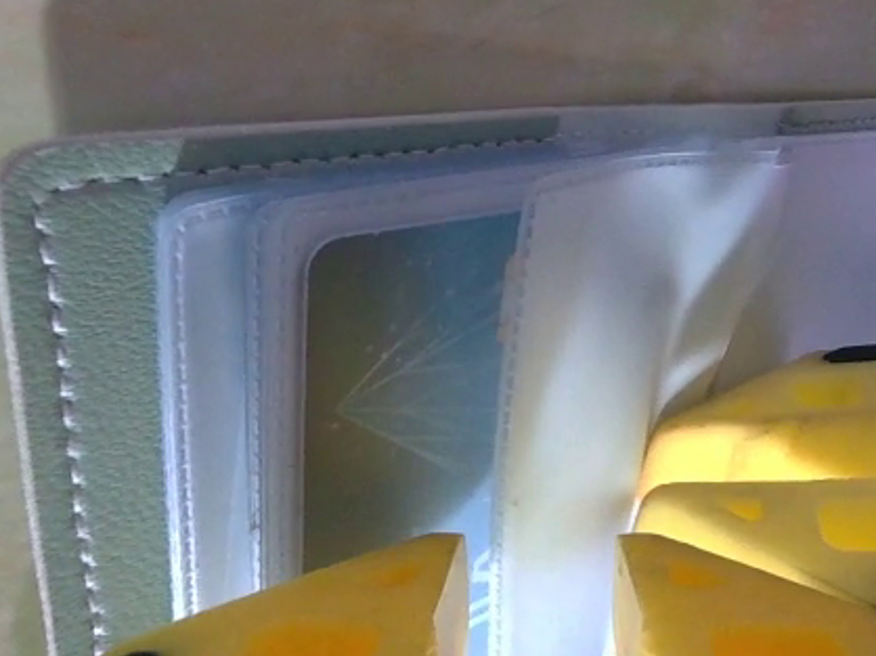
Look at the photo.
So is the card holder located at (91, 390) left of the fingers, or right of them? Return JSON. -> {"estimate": "left"}
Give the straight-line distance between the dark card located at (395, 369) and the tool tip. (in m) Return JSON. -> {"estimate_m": 0.025}
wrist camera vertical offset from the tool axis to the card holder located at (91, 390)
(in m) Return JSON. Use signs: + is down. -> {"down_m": -0.026}
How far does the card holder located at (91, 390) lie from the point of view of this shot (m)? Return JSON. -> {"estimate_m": 0.075}
